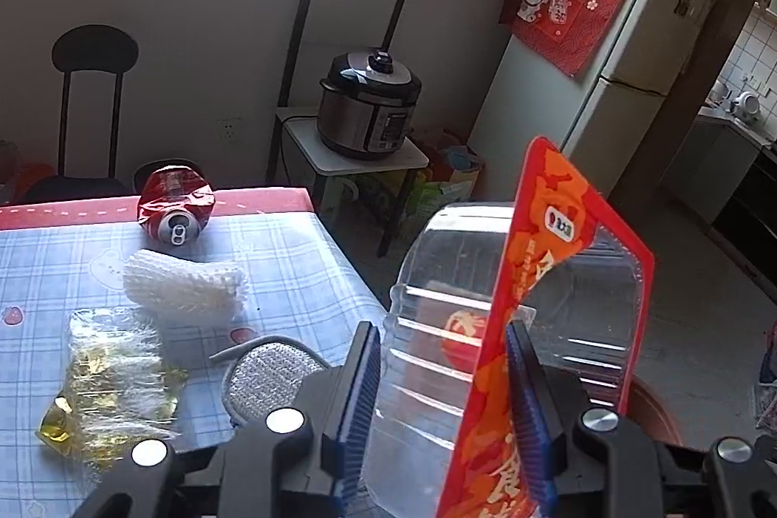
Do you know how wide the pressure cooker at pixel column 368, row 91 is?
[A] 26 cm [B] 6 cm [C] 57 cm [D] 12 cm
[A]

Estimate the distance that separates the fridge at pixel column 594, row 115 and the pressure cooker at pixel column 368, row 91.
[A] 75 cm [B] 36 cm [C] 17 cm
[A]

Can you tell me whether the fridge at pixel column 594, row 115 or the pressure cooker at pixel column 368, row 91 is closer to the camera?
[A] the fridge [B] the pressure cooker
[B]

